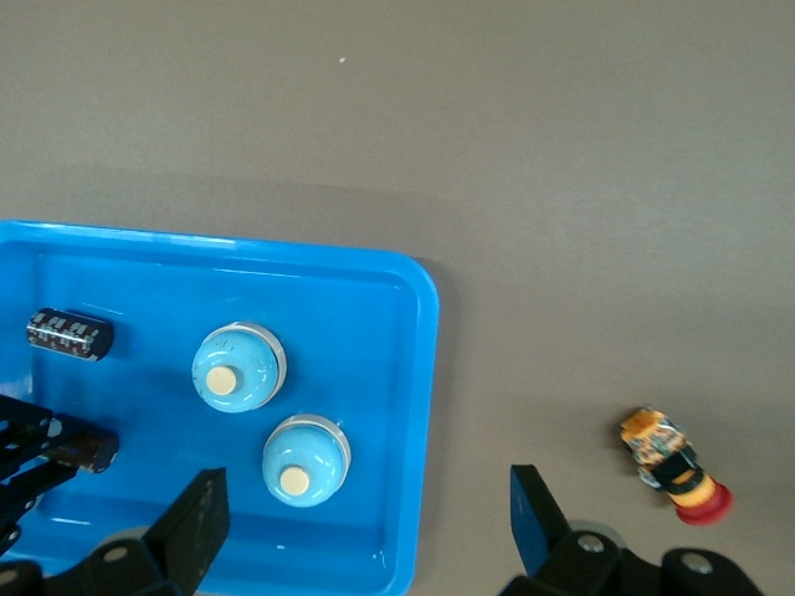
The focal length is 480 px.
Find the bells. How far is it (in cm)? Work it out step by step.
Location: (236, 369)
Edges: (194, 382), (283, 353)
Size in the image = sqrt((283 - 194)^2 + (382 - 353)^2) = 94 px
True size: about 6.2 cm
Distance from the camera = focal length * true size / size in the image = 480 * 6.2 / 94 = 31.7 cm
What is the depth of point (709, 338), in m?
0.339
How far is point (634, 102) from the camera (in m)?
0.323
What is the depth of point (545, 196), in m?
0.334
